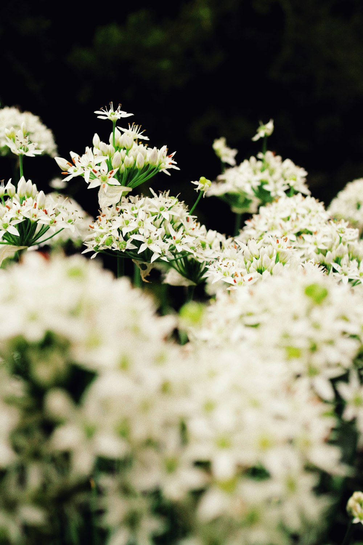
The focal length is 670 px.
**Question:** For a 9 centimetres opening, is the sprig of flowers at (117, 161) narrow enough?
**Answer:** Yes

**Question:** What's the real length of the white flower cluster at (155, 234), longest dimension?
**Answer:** 4.6 centimetres

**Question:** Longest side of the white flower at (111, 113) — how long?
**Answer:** 1.4 centimetres

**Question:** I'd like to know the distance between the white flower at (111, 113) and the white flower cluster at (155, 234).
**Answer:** 5.0 centimetres

